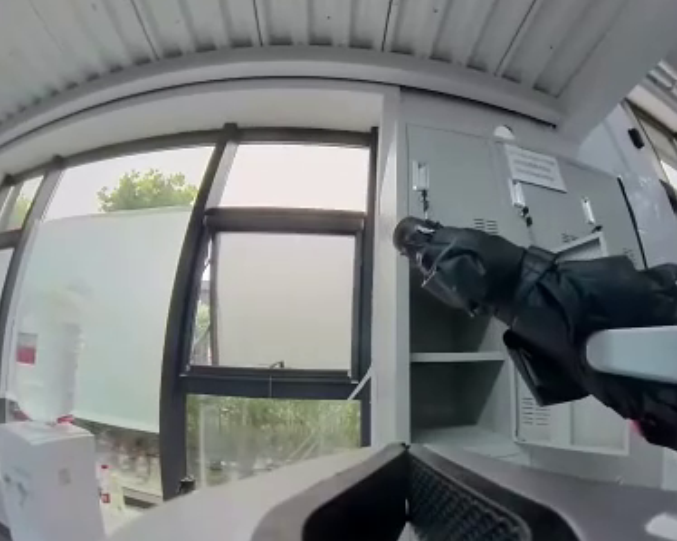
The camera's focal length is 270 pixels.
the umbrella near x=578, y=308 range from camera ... 12.2 centimetres
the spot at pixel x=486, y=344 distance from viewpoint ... 67.8 centimetres
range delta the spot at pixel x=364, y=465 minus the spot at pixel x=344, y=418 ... -115.3 centimetres
